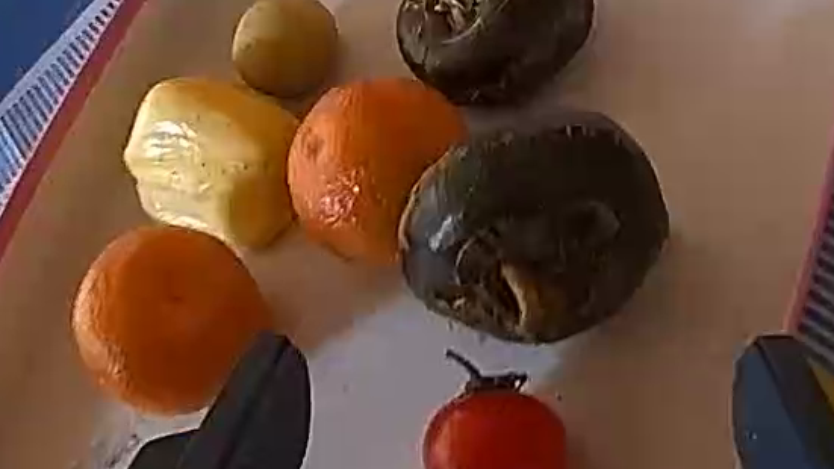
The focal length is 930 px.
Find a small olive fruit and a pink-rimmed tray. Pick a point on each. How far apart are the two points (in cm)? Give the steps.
Small olive fruit: pixel (286, 43), depth ≈ 22.2 cm
Pink-rimmed tray: pixel (768, 17), depth ≈ 20.1 cm
Offset across the image ≈ 11.2 cm
Depth offset = 22.2 - 20.1 = 2.1 cm
Straight-line distance = √(offset across the image² + depth offset²) = √(11.2² + 2.1²) = 11.4 cm
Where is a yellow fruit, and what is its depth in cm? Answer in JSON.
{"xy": [208, 161], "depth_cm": 20.3}
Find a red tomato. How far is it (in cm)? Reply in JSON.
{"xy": [495, 459], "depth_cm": 15.0}
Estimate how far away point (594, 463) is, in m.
0.165
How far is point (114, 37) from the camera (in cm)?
23.6
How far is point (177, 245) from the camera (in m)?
0.184
